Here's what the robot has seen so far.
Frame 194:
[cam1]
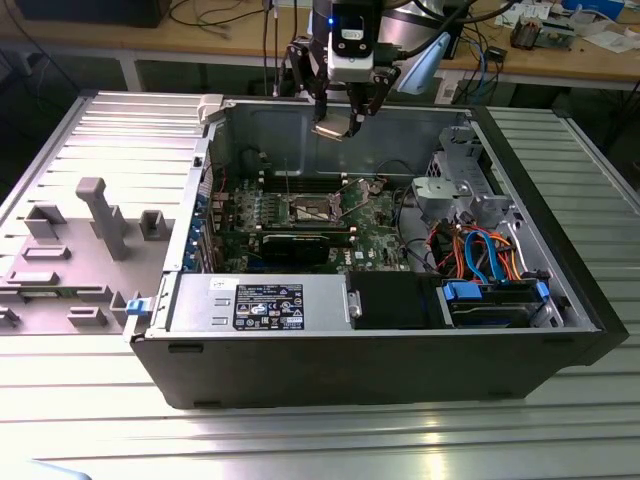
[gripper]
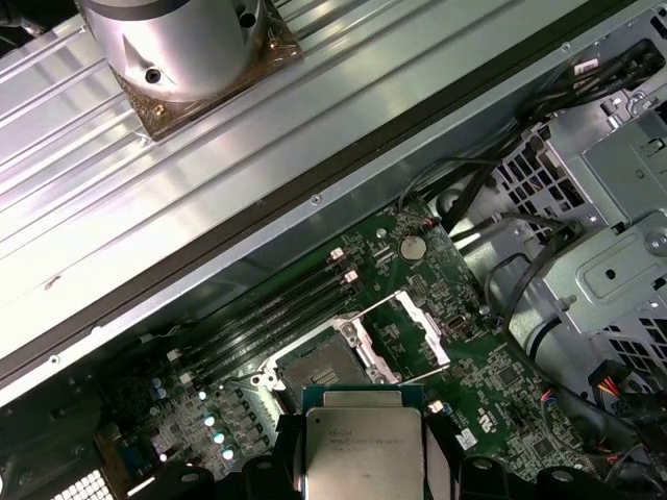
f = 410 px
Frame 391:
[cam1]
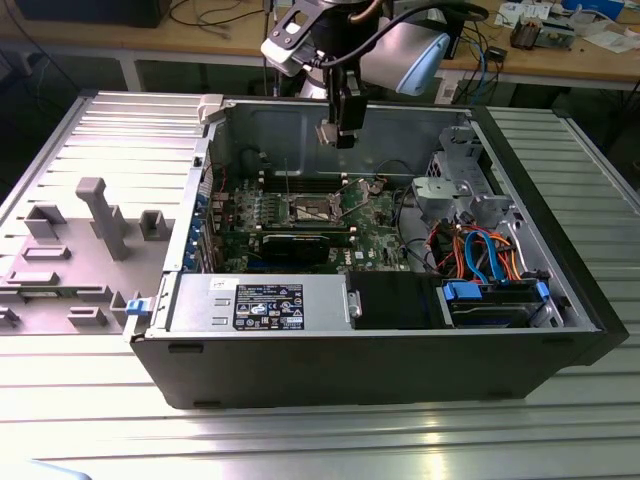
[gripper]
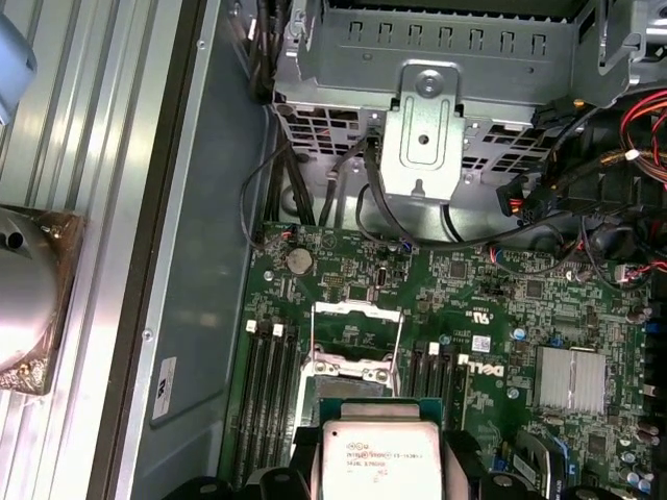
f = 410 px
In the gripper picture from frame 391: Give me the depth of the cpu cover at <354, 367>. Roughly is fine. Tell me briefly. Around 305 mm.
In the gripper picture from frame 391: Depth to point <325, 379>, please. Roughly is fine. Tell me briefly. Somewhere near 312 mm.
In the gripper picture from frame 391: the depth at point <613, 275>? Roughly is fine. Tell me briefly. 308 mm from the camera.
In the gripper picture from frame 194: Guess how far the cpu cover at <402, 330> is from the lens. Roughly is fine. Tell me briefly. It's roughly 325 mm from the lens.
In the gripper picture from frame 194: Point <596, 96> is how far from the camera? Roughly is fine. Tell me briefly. The depth is 238 mm.
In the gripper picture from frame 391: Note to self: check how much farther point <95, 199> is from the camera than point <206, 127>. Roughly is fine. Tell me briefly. Something like 164 mm.
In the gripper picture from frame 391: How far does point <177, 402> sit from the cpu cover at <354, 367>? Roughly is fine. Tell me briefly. roughly 127 mm
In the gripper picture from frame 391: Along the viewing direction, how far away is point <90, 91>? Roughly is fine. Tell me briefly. Close to 389 mm.
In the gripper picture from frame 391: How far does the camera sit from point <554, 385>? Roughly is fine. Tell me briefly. 291 mm or so.
